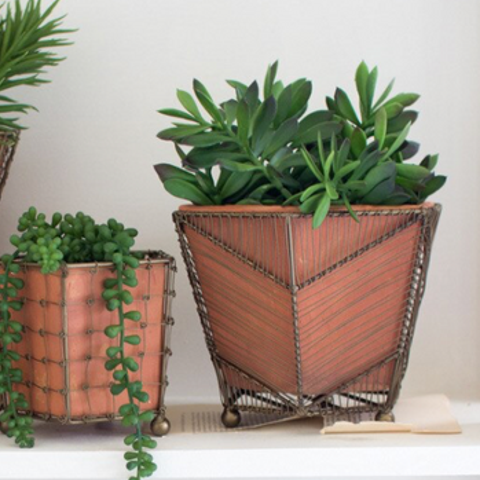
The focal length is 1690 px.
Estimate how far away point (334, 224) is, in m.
1.26
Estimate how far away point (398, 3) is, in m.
1.43
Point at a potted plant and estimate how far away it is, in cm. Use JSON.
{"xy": [303, 242], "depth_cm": 126.5}
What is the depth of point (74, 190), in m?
1.48
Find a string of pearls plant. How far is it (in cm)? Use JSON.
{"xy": [120, 332], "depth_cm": 126.9}
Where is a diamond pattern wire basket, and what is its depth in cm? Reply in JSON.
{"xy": [306, 306], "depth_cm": 128.1}
